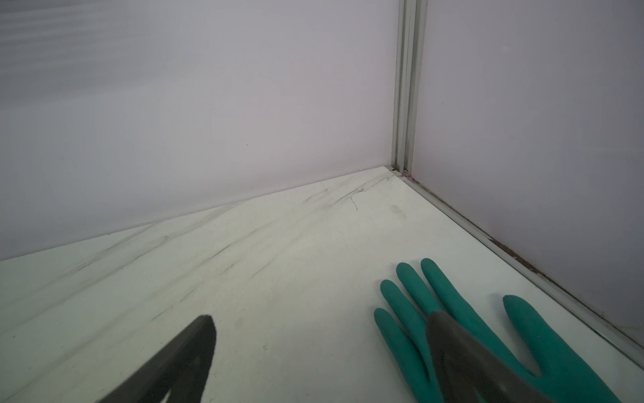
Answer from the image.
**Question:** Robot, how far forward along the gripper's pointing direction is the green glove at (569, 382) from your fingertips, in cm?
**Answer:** around 1.7 centimetres

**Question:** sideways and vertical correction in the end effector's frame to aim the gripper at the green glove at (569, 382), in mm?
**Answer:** right 158 millimetres; down 74 millimetres

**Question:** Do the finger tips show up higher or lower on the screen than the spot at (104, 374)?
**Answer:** higher

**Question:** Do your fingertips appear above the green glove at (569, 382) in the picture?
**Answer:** yes

